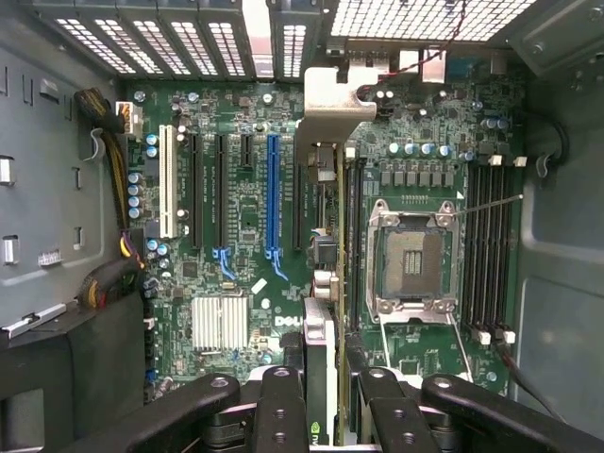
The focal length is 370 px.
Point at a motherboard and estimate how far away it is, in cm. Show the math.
Position in the image: (233, 216)
Opposite edges: (131, 222), (465, 230)
Span in pixels = √((465 − 131)² + (230 − 222)²) = 334 px
Real span ≈ 27.6 cm
Depth = focal length × real span / span in pixels = 370 × 27.6 / 334 = 30.6 cm
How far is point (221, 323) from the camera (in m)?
0.302
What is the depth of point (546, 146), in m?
0.287
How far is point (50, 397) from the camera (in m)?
0.183
